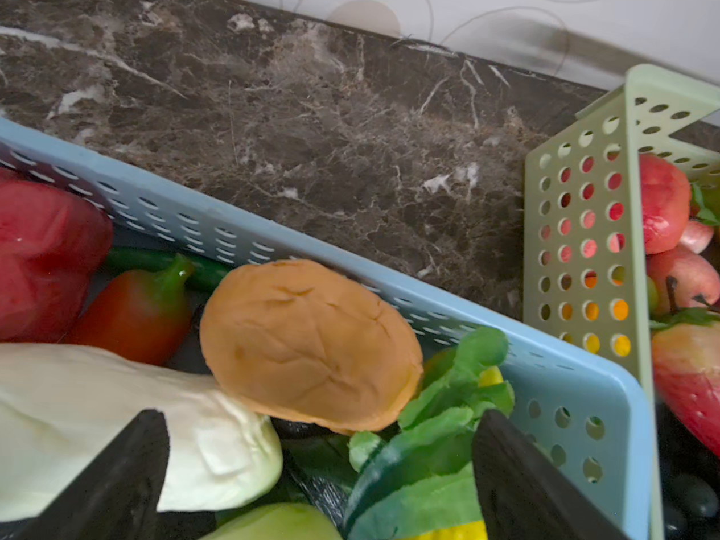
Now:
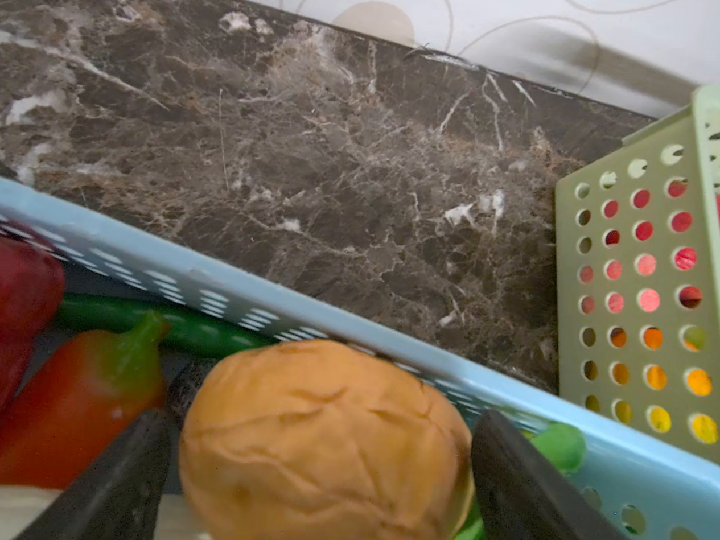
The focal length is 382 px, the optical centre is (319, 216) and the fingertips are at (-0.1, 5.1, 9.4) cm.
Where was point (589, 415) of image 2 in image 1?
[524, 327]
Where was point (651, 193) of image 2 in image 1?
[595, 159]
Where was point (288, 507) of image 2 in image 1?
[267, 359]
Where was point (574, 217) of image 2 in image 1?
[538, 184]
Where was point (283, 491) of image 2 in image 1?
[264, 348]
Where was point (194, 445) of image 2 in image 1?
[209, 321]
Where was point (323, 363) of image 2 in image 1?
[300, 272]
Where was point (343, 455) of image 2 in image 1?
[305, 328]
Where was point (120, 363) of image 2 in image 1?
[157, 291]
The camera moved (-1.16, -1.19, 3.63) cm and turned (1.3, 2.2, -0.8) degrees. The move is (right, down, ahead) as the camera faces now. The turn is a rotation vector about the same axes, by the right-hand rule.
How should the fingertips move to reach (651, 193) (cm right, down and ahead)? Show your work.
Same point in image 1: (595, 159)
Lens distortion: small
With the camera's turn undone = (595, 159) rotated by (-1.3, -2.2, 0.8) degrees = (573, 173)
Disparity in x = 573 - 651 = -78 px
Pixels from centre = 573 - 319 = 254 px
Depth = (focal length × move right - pixels from centre × move ahead) / disparity = (382 × (-1.16) - 254 × 3.63) / (-78) = (-443.12 - 922.02) / (-78) = -1365.14 / (-78) = 17.5 cm
Right of the camera = (x - centre x) × depth / focal length = (651 - 319) × 17.5 / 382 = 15.2 cm
Down from the camera = (y - centre y) × depth / focal length = (193 - 216) × 17.5 / 382 = -1.1 cm
Offset = (right, down, depth) - fingertips = (15.2, -1.1, 17.5) - (-0.1, 5.1, 9.4) = (15.3, -6.2, 8.1) cm
Would the fingertips close on that exact spot? no
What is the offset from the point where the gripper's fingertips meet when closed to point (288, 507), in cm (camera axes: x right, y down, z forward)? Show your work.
Same point in image 1: (267, 359)
Lens distortion: small
With the camera's turn undone = (267, 359) rotated by (-1.3, -2.2, 0.8) degrees = (249, 369)
Disparity in y = 369 - 507 = -138 px
Pixels from centre = 369 - 216 = 153 px
Depth = (focal length × move down - pixels from centre × move ahead) / disparity = (382 × (-1.19) - 153 × 3.63) / (-138) = (-454.58 - 555.39) / (-138) = -1009.97 / (-138) = 7.3 cm
Right of the camera ≈ -0.6 cm
Down from the camera ≈ 5.2 cm
Offset = (right, down, depth) - fingertips = (-0.6, 5.2, 7.3) - (-0.1, 5.1, 9.4) = (-0.5, 0.1, -2.1) cm
Would the fingertips close on that exact spot? yes
